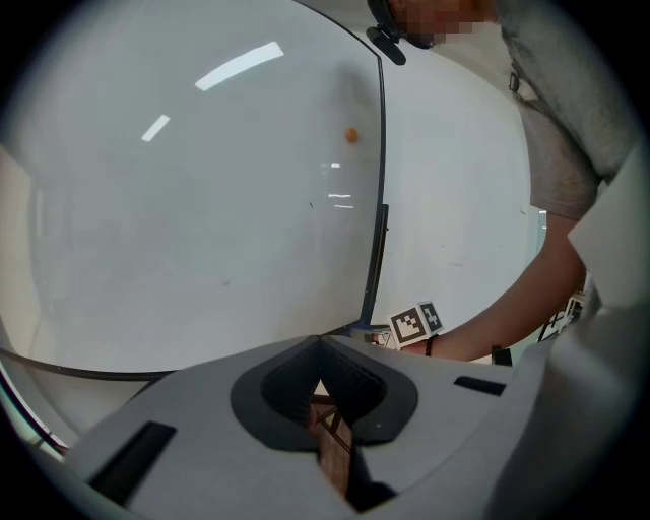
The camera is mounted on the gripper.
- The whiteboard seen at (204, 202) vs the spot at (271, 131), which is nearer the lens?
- The whiteboard seen at (204, 202).
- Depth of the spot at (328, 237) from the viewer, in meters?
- Approx. 0.29 m.
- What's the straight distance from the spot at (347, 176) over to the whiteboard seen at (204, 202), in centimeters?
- Approx. 26 cm.
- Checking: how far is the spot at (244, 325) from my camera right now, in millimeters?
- Approx. 220 mm.
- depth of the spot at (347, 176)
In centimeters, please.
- Approx. 29 cm.
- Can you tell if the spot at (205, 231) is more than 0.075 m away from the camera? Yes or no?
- Yes.
